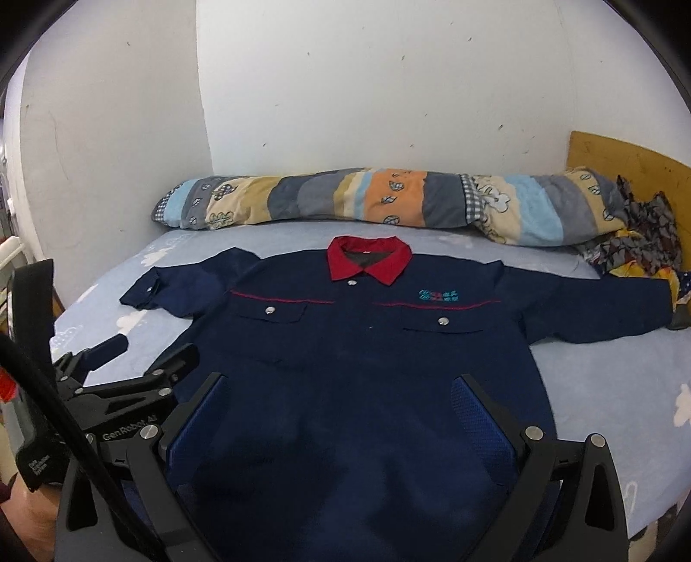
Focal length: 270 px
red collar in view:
Y
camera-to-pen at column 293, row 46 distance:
not in view
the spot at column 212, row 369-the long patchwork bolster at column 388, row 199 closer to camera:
the spot at column 212, row 369
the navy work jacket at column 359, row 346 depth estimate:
0.357 meters
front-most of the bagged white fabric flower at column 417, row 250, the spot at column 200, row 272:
no bagged white fabric flower visible
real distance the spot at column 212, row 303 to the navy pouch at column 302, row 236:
not in the image
